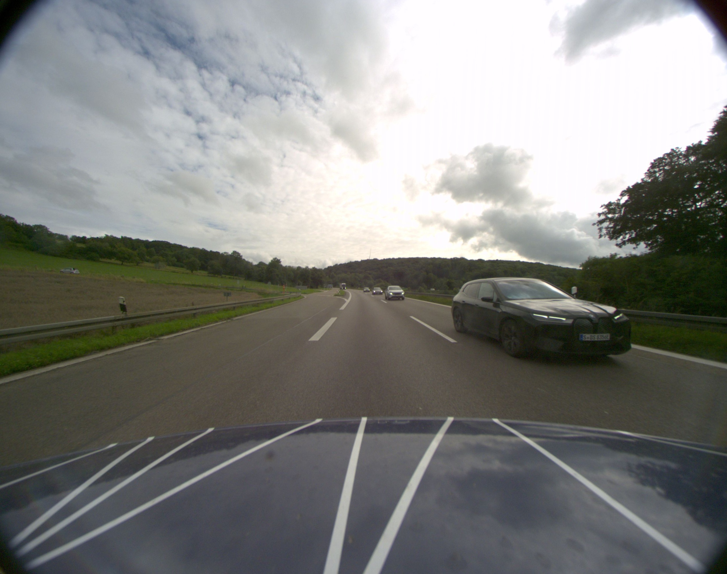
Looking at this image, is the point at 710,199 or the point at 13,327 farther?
the point at 710,199

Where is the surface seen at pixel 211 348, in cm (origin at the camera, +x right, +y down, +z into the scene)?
(-448, 170, 743)

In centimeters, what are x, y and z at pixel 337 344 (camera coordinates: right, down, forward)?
(-82, 163, 767)

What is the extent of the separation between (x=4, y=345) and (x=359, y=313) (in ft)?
42.4

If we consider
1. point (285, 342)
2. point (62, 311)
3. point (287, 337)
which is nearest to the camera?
point (285, 342)

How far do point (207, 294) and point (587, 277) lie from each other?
6978 cm

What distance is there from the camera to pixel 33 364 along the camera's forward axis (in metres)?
5.37

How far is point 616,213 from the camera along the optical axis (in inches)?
1908

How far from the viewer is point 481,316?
279 inches

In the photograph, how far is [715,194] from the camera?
38.1 metres

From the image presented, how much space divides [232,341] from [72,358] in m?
3.43

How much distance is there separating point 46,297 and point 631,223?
82504 millimetres

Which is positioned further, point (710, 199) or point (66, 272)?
point (66, 272)

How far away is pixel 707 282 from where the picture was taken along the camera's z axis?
99.4 ft

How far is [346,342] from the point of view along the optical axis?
7.89 metres

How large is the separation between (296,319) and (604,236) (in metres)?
62.8

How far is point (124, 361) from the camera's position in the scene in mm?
6095

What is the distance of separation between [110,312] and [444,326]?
85.4 ft

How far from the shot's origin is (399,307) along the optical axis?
19.8 m

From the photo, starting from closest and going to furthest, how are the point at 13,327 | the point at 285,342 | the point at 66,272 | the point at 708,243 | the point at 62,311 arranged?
the point at 285,342 < the point at 13,327 < the point at 62,311 < the point at 708,243 < the point at 66,272

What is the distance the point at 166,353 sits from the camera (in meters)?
6.87

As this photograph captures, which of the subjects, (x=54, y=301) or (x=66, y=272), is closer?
(x=54, y=301)

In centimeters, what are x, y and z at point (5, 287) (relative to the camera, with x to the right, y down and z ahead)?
(-3856, -20, 2737)
